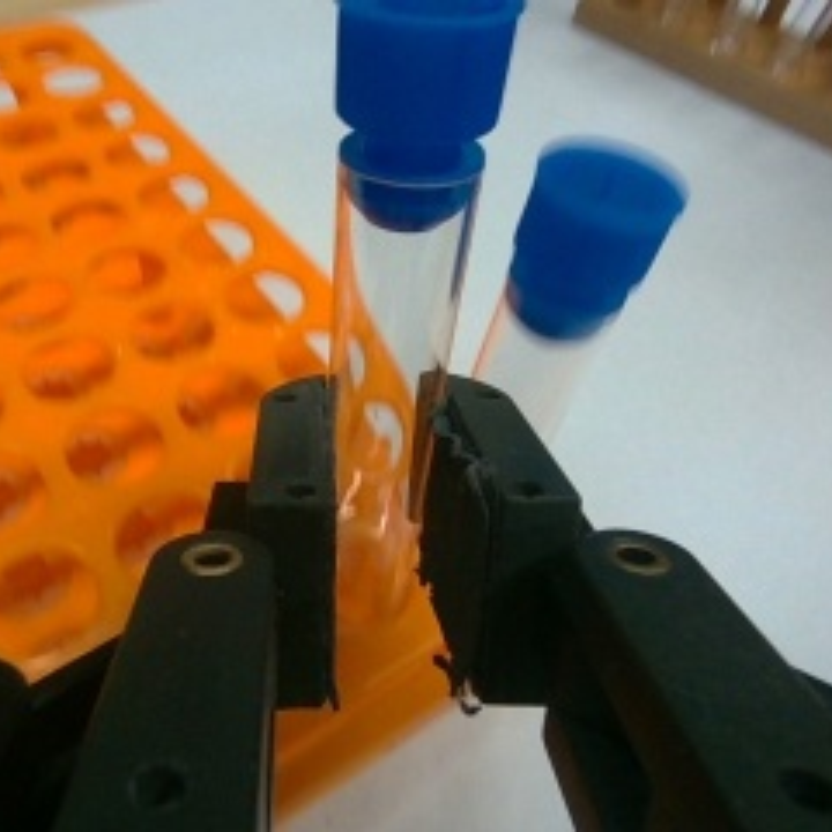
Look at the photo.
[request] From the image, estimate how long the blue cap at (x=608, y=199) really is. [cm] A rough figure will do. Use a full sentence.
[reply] The span of the blue cap at (x=608, y=199) along its longest direction is 2 centimeters.
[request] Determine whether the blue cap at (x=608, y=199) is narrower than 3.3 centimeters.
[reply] Yep
